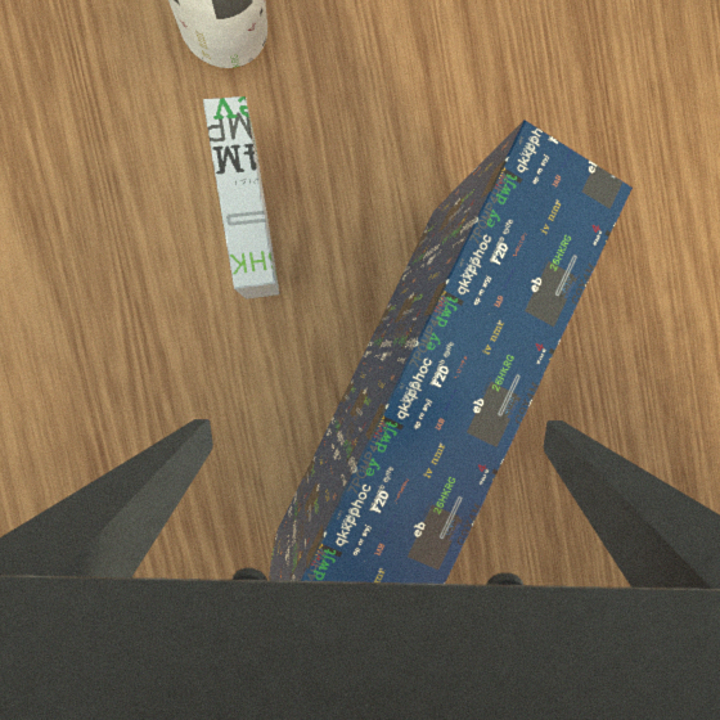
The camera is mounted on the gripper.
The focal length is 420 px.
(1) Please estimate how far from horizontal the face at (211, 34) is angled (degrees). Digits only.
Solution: 90
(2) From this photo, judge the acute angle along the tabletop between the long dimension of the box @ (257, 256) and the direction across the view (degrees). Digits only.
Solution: 81
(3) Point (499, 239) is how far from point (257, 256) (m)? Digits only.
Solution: 0.122
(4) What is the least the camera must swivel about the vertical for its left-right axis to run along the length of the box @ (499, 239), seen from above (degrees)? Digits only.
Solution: 64
